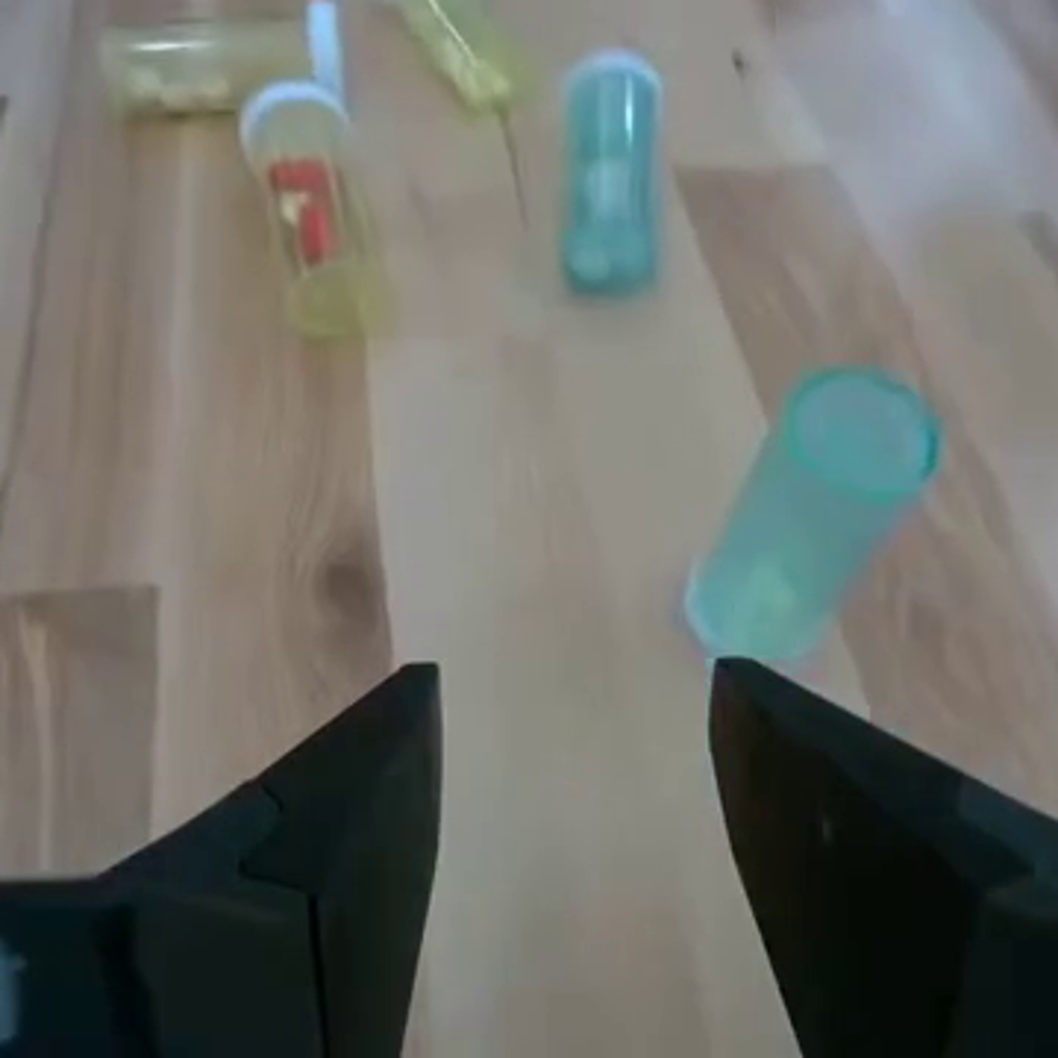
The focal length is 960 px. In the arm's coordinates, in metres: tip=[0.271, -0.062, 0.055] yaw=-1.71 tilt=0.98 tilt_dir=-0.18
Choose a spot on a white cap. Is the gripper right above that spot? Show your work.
White cap: at (280, 92)
Going straight down, the gripper lands at: (542, 871)
Error right in the picture: about -0.060 m
Error up in the picture: about 0.172 m
Picture right, in the arm's axes = (cos(yaw), sin(yaw)) = (cos(-1.71), sin(-1.71)) = (-0.139, -0.990)
Picture up, in the arm's axes = (-sin(yaw), cos(yaw)) = (0.990, -0.139)
Move = error right * picture right + error up * picture up = -0.060 * (-0.139, -0.990) + 0.172 * (0.990, -0.139) = (0.179, 0.035) m
Goal = tip + move = (0.271, -0.062) + (0.179, 0.035) = (0.450, -0.027) m
Length of the move = sqrt(0.179^2 + 0.035^2) = 0.182 m
Lined up (within 0.02 m)? 0.182 >= 0.02, so no
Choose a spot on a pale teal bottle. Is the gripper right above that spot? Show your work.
Pale teal bottle: at (606, 224)
Going straight down, the gripper lands at: (542, 871)
Error right in the picture: about 0.018 m
Error up in the picture: about 0.144 m
Picture right, in the arm's axes = (cos(yaw), sin(yaw)) = (cos(-1.71), sin(-1.71)) = (-0.139, -0.990)
Picture up, in the arm's axes = (-sin(yaw), cos(yaw)) = (0.990, -0.139)
Move = error right * picture right + error up * picture up = 0.018 * (-0.139, -0.990) + 0.144 * (0.990, -0.139) = (0.140, -0.038) m
Goal = tip + move = (0.271, -0.062) + (0.140, -0.038) = (0.411, -0.100) m
Length of the move = sqrt(0.140^2 + (-0.038)^2) = 0.145 m
Lined up (within 0.02 m)? 0.145 >= 0.02, so no
